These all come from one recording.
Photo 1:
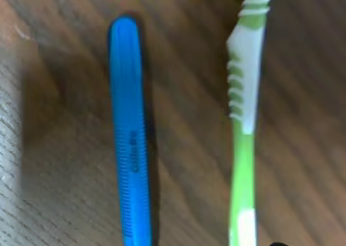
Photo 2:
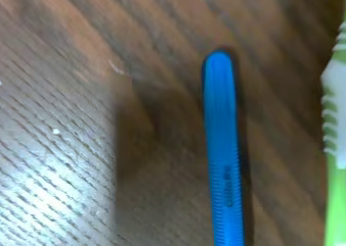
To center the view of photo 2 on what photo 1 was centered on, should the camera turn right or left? right
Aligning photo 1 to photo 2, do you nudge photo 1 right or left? right
